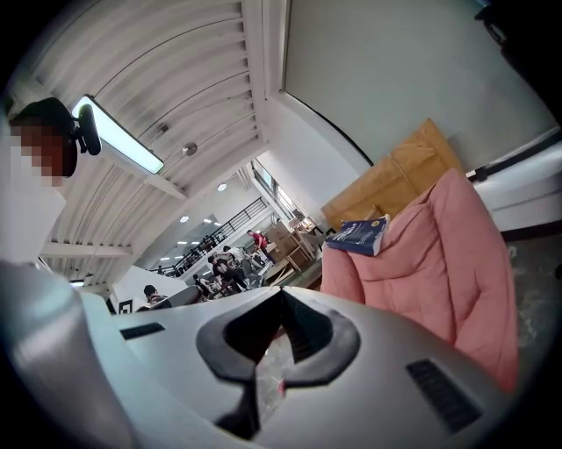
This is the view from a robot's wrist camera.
How far apart are point <306, 102> and point <302, 130> in real space, point to point in centimetres? 37
Out of point <327, 108> and point <371, 224>, which one is the farther away? point <327, 108>
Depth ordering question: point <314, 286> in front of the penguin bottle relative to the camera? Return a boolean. No penguin bottle in view.
Locate the book with one point. <361, 235>
